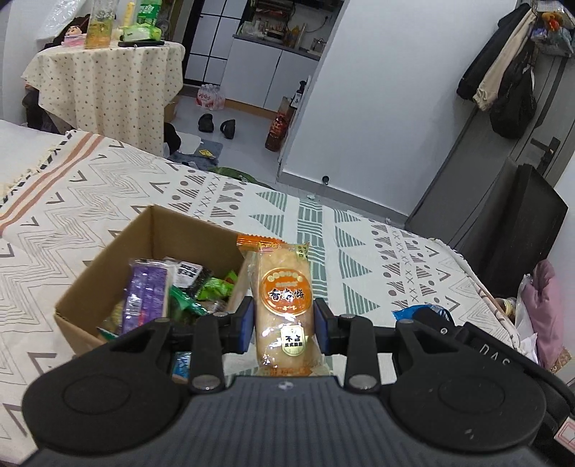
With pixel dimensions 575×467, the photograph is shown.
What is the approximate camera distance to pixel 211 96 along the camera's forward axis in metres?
2.098

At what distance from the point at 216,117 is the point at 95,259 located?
216.8 cm

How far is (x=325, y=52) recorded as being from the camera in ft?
3.688

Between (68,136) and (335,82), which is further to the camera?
(335,82)

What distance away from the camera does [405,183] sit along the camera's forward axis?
151.8 cm

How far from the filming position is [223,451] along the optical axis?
0.124 feet

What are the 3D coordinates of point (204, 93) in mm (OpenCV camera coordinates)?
(-727, -1335, 2094)

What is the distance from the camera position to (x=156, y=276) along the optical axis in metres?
0.282

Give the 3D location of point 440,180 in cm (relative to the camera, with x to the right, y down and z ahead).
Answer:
(95.5, -36.6, 140.9)

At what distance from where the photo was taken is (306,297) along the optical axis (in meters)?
0.135

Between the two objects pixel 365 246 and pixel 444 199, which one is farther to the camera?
pixel 444 199

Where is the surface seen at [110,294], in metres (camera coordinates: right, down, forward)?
(-0.203, 0.063, 0.260)

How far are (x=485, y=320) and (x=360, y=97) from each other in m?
1.212

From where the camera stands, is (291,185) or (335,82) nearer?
(335,82)

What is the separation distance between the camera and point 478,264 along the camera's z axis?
64.4 cm

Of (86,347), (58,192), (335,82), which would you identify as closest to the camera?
(86,347)

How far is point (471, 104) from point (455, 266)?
1.193 meters

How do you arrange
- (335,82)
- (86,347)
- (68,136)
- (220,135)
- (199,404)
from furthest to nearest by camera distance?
(220,135) > (335,82) > (68,136) > (86,347) > (199,404)

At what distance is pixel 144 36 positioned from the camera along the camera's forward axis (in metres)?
0.534

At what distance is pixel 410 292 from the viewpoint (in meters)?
0.486

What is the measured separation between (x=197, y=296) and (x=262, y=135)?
192.4 cm

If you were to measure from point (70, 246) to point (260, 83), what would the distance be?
2.421 meters

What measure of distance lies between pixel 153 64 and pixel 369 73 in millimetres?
1036
